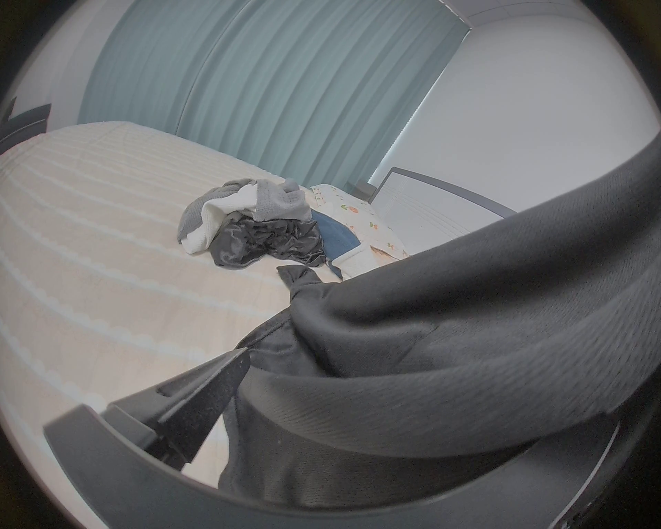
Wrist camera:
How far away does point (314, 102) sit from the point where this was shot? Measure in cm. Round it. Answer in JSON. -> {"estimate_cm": 108}
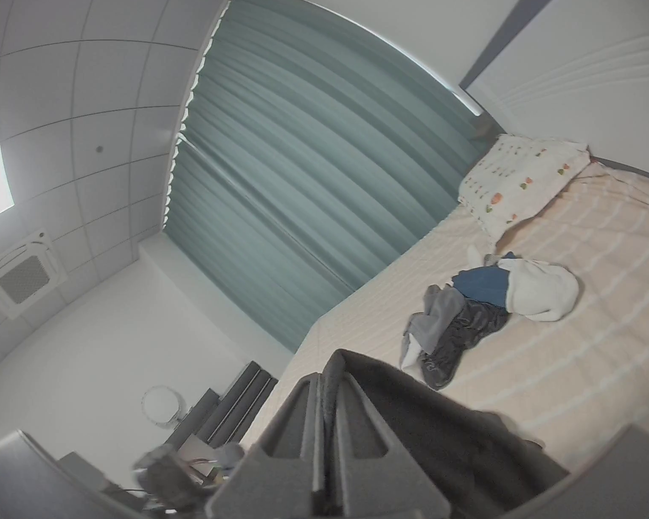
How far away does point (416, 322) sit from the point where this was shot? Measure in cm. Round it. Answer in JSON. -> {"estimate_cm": 51}
